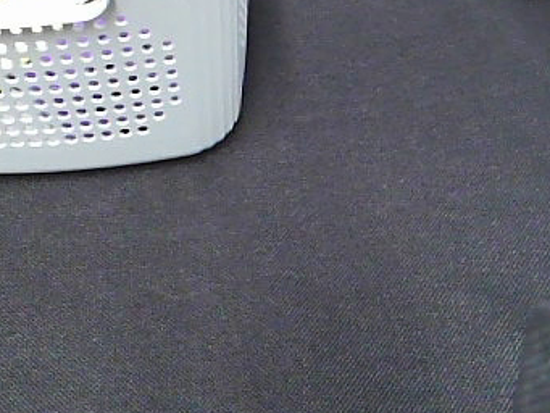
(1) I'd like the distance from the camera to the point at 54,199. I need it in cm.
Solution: 41.6 centimetres.
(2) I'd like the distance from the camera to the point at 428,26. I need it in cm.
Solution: 49.0 centimetres.
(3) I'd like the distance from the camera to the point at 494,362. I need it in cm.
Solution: 36.2 centimetres.
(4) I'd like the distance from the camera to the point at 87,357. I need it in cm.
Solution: 36.1 centimetres.
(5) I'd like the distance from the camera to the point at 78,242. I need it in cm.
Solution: 39.9 centimetres.
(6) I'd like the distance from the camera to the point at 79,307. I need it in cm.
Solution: 37.7 centimetres.
